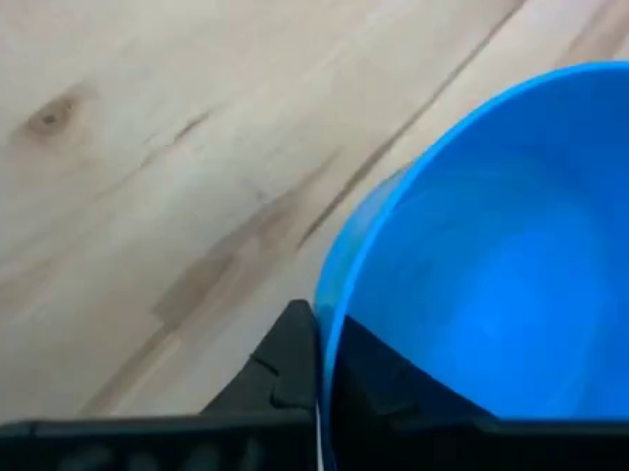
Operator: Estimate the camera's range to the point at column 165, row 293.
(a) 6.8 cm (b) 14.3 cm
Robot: b
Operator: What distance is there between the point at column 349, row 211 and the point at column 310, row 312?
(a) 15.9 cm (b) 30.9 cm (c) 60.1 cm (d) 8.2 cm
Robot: d
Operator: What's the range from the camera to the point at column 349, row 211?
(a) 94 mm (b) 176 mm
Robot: b
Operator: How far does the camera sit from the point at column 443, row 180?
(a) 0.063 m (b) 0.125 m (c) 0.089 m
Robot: b
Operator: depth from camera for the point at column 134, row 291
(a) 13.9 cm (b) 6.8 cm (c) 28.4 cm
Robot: a
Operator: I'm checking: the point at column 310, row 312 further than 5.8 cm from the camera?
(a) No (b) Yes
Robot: b
